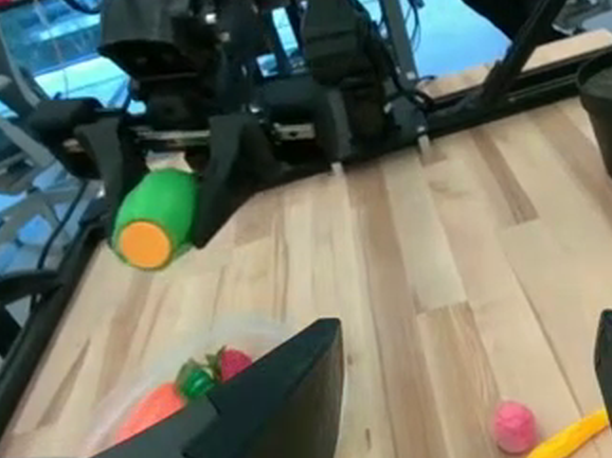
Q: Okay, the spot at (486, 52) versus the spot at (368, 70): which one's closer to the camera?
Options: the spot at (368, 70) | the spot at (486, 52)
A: the spot at (368, 70)
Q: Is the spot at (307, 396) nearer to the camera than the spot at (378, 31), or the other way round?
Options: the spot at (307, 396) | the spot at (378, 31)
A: the spot at (307, 396)
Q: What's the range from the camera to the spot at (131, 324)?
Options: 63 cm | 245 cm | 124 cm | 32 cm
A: 63 cm
